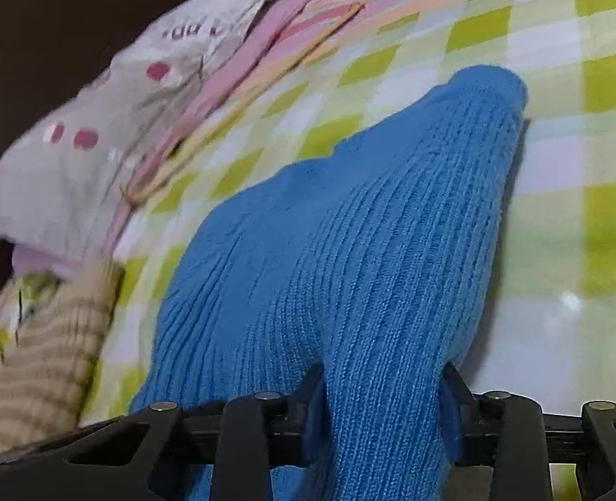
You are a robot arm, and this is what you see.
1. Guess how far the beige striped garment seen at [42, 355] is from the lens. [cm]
Around 42.9 cm.
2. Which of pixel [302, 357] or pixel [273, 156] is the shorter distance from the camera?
Pixel [302, 357].
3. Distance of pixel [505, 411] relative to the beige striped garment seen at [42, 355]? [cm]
Around 47.1 cm.
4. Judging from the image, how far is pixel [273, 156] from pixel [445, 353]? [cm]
Around 31.5 cm.
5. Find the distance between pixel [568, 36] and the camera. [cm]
Around 26.7 cm.
